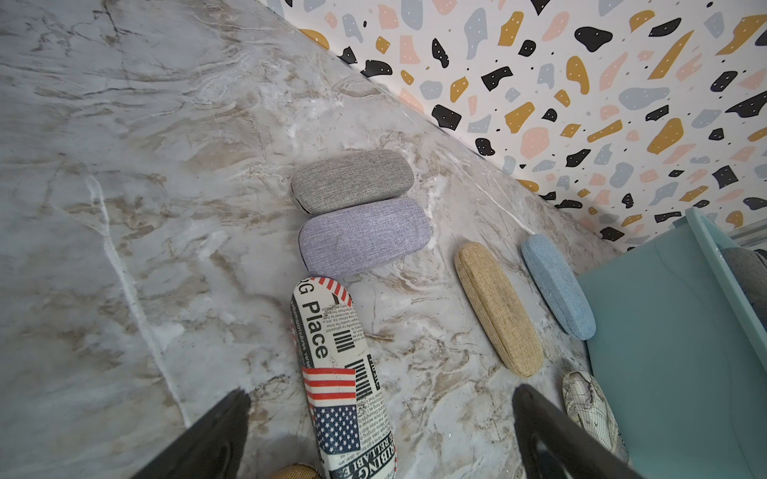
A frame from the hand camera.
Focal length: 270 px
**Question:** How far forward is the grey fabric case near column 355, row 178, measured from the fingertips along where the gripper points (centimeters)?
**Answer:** 22.8cm

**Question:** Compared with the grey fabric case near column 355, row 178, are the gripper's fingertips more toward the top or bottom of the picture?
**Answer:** bottom

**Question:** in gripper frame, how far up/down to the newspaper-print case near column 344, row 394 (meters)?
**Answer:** down by 0.094m

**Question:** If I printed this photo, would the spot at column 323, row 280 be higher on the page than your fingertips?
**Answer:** yes

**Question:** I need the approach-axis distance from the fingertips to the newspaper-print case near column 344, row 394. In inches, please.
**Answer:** 2.8in

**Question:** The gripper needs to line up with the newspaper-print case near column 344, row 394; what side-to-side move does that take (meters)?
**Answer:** left by 0.026m

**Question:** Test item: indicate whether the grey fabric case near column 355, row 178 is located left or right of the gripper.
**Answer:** left

